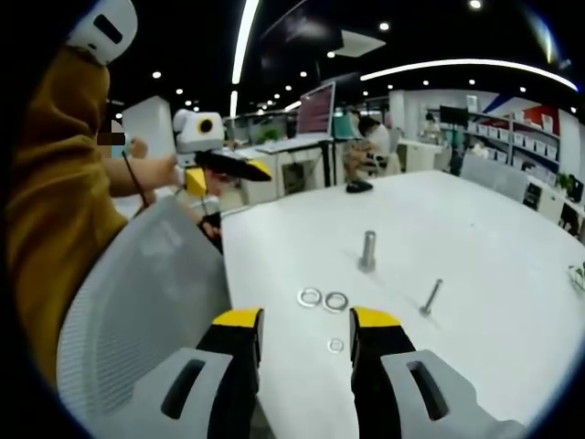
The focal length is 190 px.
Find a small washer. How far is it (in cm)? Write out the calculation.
Position in the image: (309, 297)
Edge pixels: (297, 298), (321, 298)
Size in the image = 321 - 297 = 24 px
Actual size ≈ 3.4 cm
Depth = focal length × actual size / size in the image = 190 × 3.4 / 24 = 26.9 cm
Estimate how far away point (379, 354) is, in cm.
6.2
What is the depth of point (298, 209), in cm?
54.9
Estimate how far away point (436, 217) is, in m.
0.431
